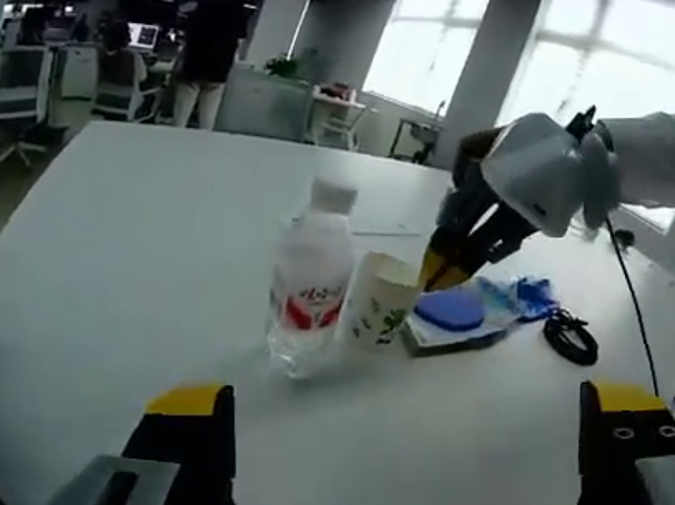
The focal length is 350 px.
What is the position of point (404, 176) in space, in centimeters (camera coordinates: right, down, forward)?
(21.9, -25.0, 112.2)

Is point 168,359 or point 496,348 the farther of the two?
point 496,348

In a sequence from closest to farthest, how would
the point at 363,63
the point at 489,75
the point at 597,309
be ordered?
the point at 597,309, the point at 489,75, the point at 363,63

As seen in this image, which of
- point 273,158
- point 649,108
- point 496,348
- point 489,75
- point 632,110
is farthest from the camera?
point 489,75

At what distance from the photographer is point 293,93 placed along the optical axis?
62.91 inches

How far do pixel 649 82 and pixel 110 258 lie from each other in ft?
9.756

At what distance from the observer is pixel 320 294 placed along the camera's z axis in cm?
25.6

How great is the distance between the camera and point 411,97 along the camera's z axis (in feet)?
12.314

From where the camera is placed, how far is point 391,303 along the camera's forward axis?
12.01 inches

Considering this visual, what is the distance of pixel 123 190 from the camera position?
1.667ft

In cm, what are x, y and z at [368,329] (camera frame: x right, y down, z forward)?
(2.7, 7.3, 32.3)

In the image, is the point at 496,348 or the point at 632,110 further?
the point at 632,110

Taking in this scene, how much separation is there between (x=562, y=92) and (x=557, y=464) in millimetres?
2922

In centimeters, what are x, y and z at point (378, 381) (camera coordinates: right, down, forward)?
(3.6, 12.5, 32.2)

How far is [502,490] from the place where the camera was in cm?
22.0

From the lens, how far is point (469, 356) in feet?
1.262

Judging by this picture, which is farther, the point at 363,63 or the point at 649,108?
the point at 363,63

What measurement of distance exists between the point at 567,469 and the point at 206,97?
2.850 metres

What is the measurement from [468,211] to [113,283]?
0.365m

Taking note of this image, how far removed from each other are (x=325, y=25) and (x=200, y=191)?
6.429 metres

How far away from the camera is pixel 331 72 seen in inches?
208.00

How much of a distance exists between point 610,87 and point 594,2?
873 millimetres

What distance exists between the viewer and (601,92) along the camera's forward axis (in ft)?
6.195
